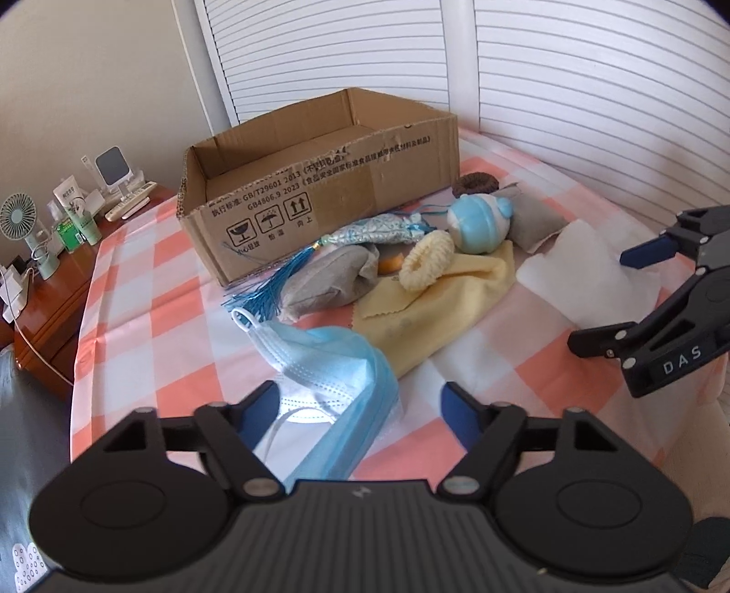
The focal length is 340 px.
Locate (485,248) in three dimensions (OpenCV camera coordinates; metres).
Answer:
(0.093, -0.043, 0.238)

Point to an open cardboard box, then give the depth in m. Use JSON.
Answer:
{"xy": [320, 183], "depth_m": 0.254}

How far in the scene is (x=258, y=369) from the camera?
8.61 inches

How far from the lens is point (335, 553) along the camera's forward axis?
43mm

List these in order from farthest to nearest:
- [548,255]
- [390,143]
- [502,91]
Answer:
[502,91] > [390,143] > [548,255]

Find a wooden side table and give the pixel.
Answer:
(50, 291)

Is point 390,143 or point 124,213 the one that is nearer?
point 390,143

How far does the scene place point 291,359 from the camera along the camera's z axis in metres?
0.16

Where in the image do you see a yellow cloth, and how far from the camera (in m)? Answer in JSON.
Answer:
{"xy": [433, 309], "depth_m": 0.212}

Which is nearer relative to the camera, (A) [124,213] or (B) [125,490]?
(B) [125,490]

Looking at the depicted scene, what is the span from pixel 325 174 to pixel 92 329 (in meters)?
0.28

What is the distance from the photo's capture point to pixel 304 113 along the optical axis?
42.7 centimetres

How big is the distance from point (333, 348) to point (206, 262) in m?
0.15

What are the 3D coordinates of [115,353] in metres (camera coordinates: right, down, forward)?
(-0.221, 0.042, 0.247)

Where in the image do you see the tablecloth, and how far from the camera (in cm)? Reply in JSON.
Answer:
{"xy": [151, 319], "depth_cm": 27.0}

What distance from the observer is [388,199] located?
293 mm

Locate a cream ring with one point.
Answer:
(425,267)

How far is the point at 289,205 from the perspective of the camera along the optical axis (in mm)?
254

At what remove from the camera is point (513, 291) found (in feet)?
0.73

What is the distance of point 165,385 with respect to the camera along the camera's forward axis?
22.0 cm

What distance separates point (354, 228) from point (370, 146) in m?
0.07

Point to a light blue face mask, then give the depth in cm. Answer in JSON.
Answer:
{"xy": [336, 366], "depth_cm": 15.5}

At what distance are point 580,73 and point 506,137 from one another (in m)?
0.17
